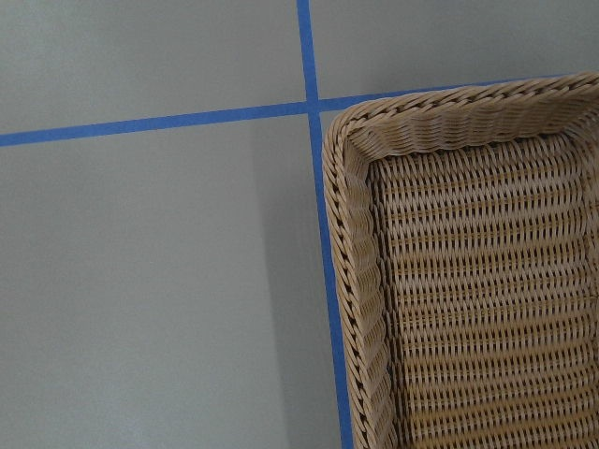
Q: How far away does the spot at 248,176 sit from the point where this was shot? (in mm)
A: 367
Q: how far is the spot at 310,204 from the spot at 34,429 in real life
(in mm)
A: 311
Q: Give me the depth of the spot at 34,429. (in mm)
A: 377
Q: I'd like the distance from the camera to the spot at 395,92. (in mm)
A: 362
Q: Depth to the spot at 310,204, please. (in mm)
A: 366
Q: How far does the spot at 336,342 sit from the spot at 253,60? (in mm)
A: 248
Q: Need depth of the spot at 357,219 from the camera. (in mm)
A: 330
